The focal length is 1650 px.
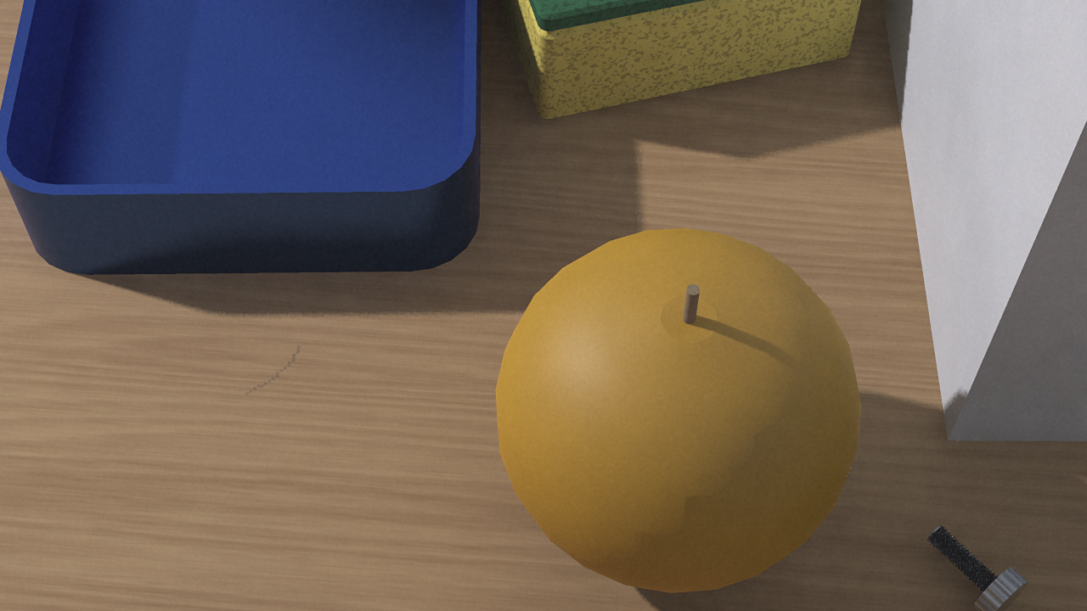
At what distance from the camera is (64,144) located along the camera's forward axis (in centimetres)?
42.7

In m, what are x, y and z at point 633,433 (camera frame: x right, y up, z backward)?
(0.017, -0.024, -0.312)

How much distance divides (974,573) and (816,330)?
73 millimetres

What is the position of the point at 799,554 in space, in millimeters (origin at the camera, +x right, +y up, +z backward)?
(57, -56, -368)

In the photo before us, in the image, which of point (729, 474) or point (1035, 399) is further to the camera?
point (1035, 399)

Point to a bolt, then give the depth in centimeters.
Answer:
(978, 573), 35.7 centimeters

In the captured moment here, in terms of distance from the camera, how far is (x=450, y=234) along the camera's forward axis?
40.2 centimetres

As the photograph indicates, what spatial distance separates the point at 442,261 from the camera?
1.344ft

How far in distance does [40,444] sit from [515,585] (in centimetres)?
11.6

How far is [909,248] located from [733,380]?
119 millimetres

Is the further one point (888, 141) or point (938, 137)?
point (888, 141)

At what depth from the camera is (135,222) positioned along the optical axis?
1.282 feet

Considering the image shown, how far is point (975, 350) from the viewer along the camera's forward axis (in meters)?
0.360

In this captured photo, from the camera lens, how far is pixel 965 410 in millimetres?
372

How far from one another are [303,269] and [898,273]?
0.484 feet

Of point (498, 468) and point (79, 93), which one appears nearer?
point (498, 468)

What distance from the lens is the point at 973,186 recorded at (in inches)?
14.23

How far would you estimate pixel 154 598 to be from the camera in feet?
1.187
